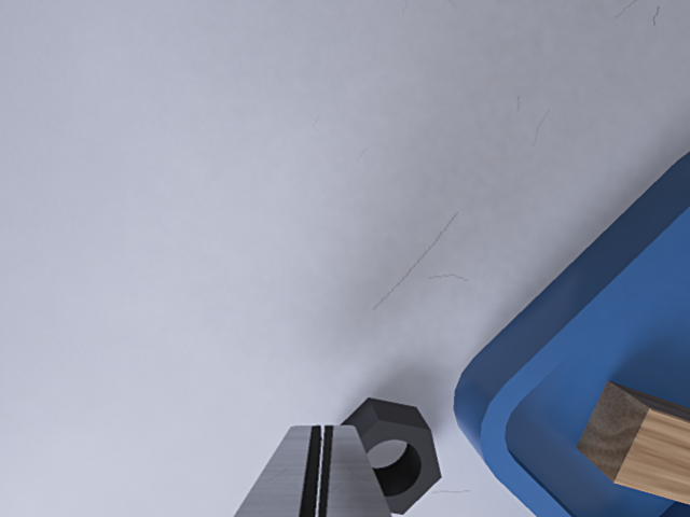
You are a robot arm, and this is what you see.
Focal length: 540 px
**Forward gap along the tool axis between gripper tips and the nut?**
0.010 m

**Camera view: the nut left or right of the gripper?
A: left
B: right**
B

**Measured only along the gripper's pointing direction, how far away from the fingertips is the block?**
0.009 m

**Is the block rightward of where the gripper currently is?
A: Yes
B: No**
A

**Looking at the image, how far left or right of the fingertips is the tray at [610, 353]?
A: left 0.083 m
B: right 0.083 m**
B

**State whether the surface at [211, 410] appears left or right of the gripper.
A: left
B: right**
A

**How far do the fingertips need to slide left or right to match up with the surface at [293, 214]?**
left 0.008 m

**Tell me the horizontal and vertical moves to align the end effector with the surface at [608, 465].
A: right 0.079 m; up 0.021 m
B: left 0.079 m; down 0.021 m
C: left 0.079 m; up 0.021 m
D: right 0.079 m; down 0.021 m**
D

